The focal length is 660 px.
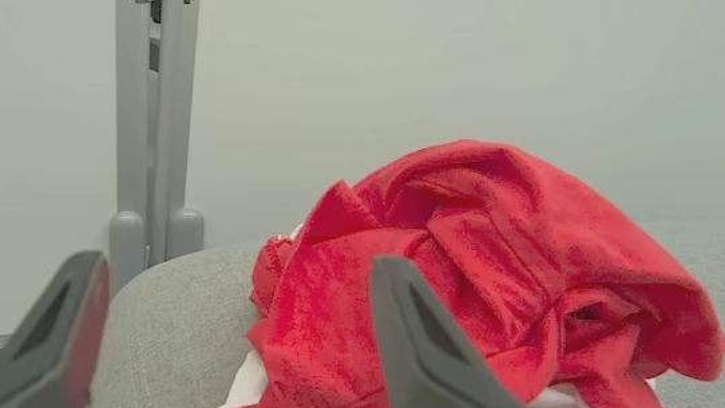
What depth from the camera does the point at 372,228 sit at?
0.27 meters

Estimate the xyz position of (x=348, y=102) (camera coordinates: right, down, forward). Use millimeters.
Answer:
(-15, -109, 724)

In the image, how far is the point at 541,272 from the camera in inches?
8.81

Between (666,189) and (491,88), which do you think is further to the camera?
(666,189)

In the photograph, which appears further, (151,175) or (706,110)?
(706,110)

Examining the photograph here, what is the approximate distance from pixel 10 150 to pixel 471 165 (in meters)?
0.51

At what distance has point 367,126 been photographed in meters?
0.75

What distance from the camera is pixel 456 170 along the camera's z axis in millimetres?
252

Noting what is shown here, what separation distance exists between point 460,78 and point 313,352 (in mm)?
587

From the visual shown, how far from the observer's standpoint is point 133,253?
26.99 inches

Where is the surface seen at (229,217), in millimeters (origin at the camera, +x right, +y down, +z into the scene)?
(-148, 16, 731)

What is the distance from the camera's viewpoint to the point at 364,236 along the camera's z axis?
258mm

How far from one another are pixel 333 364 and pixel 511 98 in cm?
63.8

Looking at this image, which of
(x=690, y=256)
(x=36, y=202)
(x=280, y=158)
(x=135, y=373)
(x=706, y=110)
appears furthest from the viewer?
(x=706, y=110)

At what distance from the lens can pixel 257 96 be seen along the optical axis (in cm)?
67.9

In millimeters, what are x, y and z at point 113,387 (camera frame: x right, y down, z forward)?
(-139, 105, 351)

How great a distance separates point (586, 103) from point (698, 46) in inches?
6.07

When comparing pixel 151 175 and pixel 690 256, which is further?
pixel 151 175

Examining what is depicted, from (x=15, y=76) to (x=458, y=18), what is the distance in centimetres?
45.7

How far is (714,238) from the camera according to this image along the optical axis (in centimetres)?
55.8

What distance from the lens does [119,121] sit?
629 mm

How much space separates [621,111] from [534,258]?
719 millimetres

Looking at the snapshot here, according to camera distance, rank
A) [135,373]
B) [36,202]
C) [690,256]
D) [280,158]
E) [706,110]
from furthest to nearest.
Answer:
[706,110]
[280,158]
[36,202]
[690,256]
[135,373]
